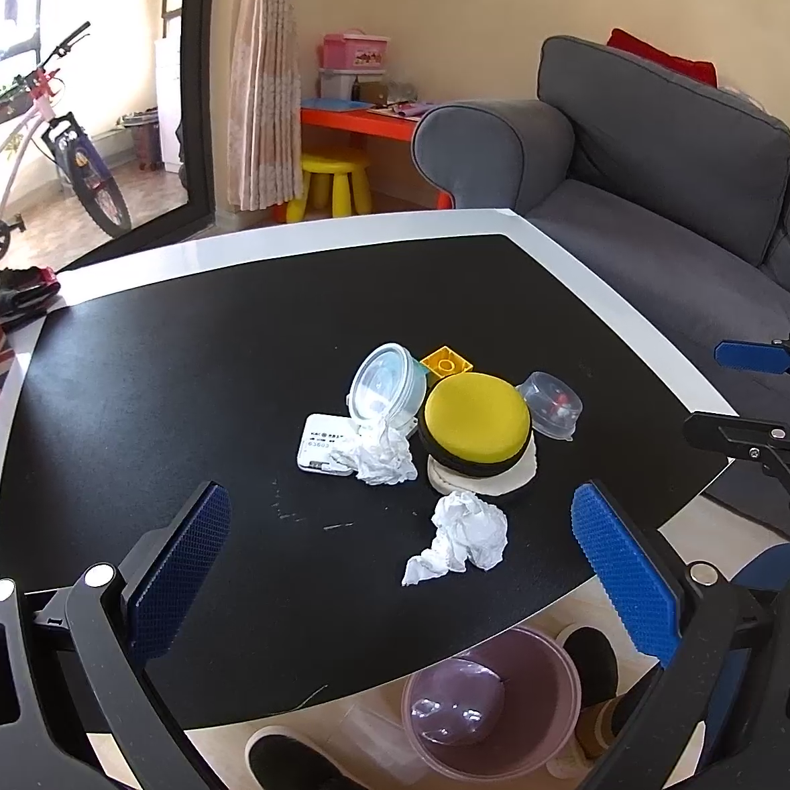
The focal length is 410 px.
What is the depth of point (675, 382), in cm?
38.6
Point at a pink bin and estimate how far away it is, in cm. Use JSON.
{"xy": [343, 49], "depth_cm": 116.5}
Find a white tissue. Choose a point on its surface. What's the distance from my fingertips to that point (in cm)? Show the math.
Where the fingertips would meet: pixel (401, 481), depth ≈ 13.1 cm
White tissue: pixel (380, 455), depth ≈ 25.2 cm
Ahead = object depth - fingertip depth = 25.2 - 13.1 = 12.1 cm
Right of the fingertips ≈ -1.3 cm
Down from the fingertips ≈ 1.6 cm
Straight-line distance = sqrt(ahead^2 + right^2 + down^2) = sqrt(12.1^2 + (-1.3)^2 + 1.6^2) = 12.3 cm
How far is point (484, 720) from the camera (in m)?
0.451
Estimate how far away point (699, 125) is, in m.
0.719
